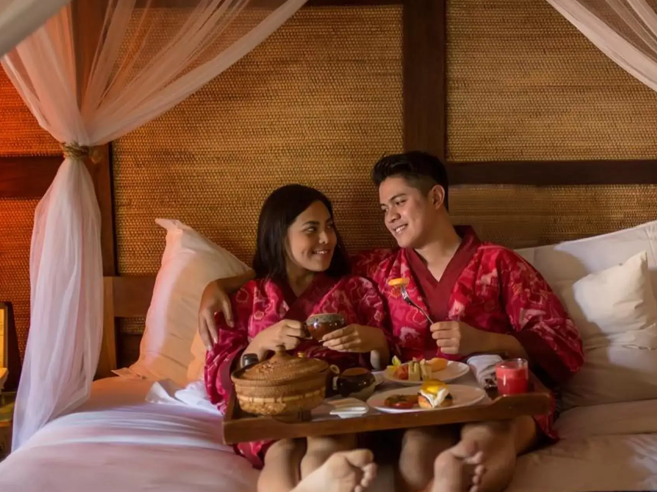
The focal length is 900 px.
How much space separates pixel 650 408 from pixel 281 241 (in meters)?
1.16

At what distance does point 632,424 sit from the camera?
7.69ft

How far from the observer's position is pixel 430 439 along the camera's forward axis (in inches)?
80.6

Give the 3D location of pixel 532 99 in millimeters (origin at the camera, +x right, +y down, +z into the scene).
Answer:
(689, -494, 3007)

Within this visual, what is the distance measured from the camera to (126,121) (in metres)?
2.76

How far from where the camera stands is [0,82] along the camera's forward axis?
3.13 meters

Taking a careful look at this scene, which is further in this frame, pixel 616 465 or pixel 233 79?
pixel 233 79

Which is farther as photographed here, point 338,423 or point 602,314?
point 602,314

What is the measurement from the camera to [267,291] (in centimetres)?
264

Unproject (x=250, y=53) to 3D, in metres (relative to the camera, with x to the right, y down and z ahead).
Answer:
(-0.25, -0.64, 3.06)

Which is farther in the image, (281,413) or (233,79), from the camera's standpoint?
(233,79)

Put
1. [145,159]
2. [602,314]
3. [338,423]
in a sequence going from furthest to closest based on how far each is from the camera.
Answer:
[145,159] > [602,314] > [338,423]

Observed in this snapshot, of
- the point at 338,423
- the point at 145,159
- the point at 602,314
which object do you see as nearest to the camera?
the point at 338,423

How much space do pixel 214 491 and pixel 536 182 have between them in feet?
5.16

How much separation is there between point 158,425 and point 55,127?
0.93 metres

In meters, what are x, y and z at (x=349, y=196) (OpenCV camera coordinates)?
(0.07, -0.17, 3.08)

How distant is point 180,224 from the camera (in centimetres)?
305

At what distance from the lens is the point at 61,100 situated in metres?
2.67

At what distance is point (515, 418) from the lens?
6.81 feet

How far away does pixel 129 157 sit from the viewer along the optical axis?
3122 millimetres

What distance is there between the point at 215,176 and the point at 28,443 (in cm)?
109

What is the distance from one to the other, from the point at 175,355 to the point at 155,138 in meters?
0.75

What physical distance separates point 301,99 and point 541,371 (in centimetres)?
123
